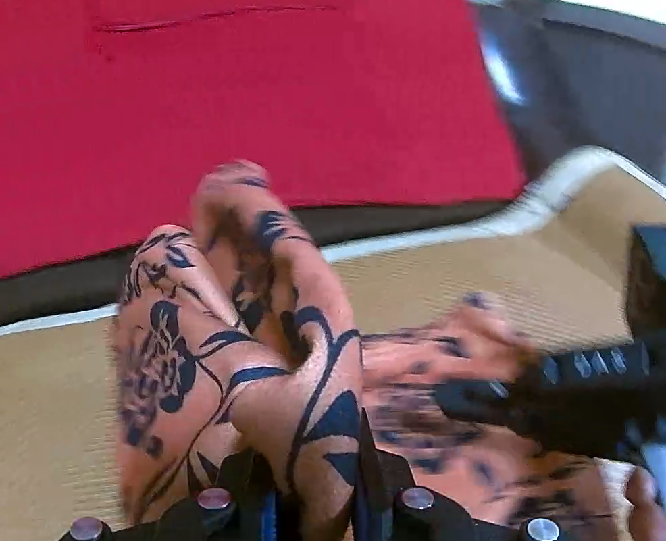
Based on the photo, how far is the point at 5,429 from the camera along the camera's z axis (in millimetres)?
279

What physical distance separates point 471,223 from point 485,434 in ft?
1.592

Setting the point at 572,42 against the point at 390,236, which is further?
the point at 572,42

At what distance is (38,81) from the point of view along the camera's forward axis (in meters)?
0.438

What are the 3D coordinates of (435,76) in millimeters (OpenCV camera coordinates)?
(170, -322, 620)

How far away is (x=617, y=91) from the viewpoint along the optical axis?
2.322ft

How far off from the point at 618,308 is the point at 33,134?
81.4 centimetres

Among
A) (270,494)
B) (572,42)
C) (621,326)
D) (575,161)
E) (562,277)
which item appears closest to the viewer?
(270,494)

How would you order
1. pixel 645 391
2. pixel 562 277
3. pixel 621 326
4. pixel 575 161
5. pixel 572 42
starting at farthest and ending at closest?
pixel 572 42, pixel 575 161, pixel 562 277, pixel 621 326, pixel 645 391

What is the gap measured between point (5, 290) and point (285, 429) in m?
0.551

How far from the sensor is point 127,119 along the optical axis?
18.97 inches

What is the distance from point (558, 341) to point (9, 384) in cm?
58.8

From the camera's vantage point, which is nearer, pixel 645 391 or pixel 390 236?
pixel 645 391

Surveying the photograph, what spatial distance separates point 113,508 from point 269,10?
0.650 meters

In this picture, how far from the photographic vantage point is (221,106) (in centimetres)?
51.9

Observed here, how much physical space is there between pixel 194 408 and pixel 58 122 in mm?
537

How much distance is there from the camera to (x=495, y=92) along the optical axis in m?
0.672

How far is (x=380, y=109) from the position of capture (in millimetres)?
587

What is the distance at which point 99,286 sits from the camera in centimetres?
49.0

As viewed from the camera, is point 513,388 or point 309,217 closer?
point 513,388

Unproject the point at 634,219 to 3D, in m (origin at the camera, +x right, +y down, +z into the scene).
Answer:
(0.469, -0.092, 0.520)

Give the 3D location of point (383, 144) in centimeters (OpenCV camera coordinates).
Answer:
(7.5, -18.4, 58.8)

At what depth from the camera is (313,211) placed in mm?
562
